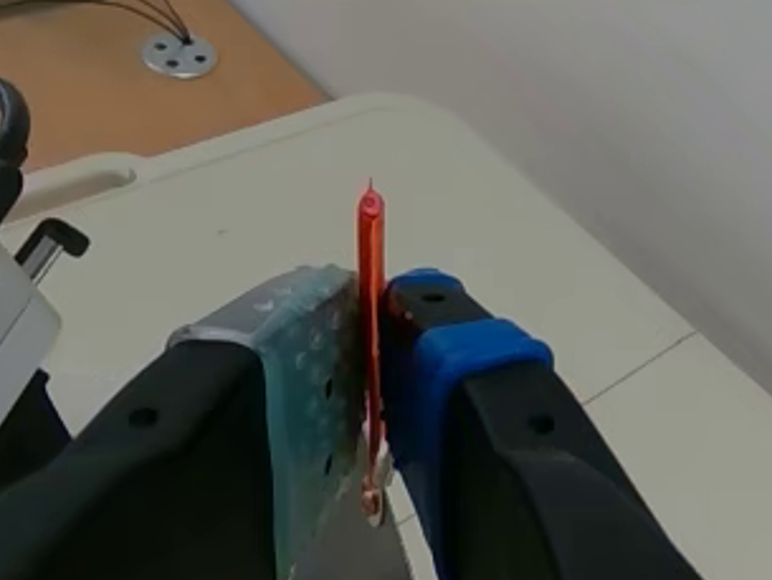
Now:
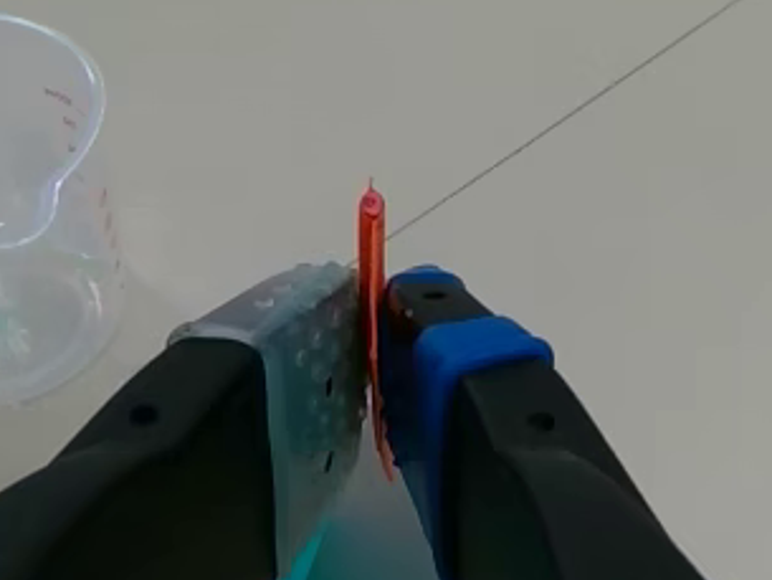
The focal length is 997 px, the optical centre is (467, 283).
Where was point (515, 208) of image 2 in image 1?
hidden
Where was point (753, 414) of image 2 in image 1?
out of view
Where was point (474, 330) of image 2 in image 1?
on the gripper
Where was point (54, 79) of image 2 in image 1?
hidden
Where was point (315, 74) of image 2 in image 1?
hidden
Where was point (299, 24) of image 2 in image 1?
hidden
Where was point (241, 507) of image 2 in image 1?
on the gripper
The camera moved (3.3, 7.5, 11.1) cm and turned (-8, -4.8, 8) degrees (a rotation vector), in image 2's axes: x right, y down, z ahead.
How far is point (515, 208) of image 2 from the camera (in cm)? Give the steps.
Match in image 1: hidden, so can't triangulate
Estimated depth ≈ 37.4 cm
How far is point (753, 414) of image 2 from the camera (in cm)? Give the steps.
Match in image 1: out of view, so can't triangulate
Estimated depth ≈ 33.2 cm
